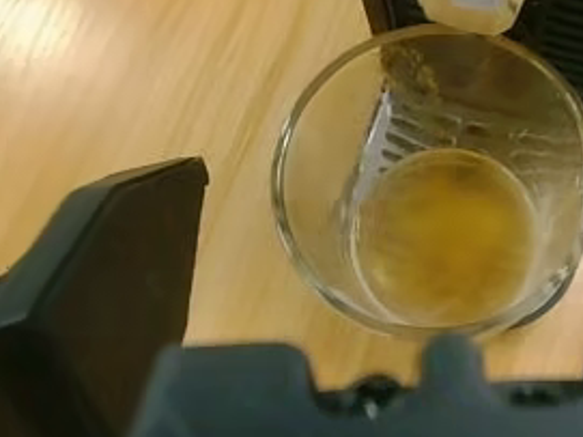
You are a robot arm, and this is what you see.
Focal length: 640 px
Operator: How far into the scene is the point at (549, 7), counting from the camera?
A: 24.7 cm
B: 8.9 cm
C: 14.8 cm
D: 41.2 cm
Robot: C
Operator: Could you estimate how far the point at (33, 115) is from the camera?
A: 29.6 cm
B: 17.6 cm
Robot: A
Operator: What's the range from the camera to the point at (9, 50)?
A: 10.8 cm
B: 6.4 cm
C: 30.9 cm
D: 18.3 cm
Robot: C
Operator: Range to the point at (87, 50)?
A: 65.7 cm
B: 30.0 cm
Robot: B
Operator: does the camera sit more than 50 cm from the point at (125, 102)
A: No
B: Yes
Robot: A
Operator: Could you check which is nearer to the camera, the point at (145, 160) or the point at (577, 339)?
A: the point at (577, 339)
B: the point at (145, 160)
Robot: A
